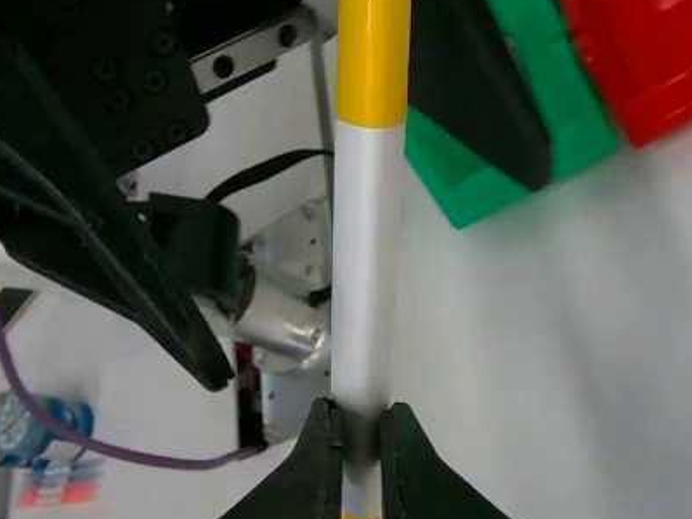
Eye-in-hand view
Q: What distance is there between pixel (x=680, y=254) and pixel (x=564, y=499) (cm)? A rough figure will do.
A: 16
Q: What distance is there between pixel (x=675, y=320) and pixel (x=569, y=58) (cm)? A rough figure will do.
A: 16
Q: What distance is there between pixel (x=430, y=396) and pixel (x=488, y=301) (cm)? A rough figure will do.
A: 8
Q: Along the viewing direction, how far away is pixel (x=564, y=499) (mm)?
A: 385
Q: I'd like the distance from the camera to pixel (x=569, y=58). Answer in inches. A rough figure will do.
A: 16
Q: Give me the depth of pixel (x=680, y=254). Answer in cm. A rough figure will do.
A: 39
